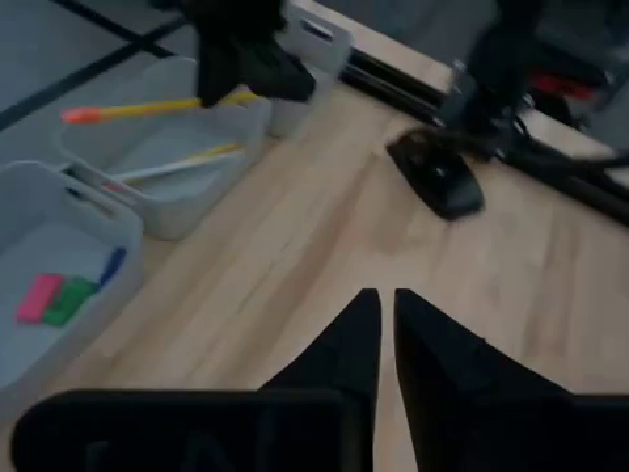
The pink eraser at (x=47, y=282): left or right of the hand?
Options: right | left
left
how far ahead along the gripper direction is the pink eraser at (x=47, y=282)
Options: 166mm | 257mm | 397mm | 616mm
257mm
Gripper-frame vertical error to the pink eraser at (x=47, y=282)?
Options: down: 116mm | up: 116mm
down: 116mm
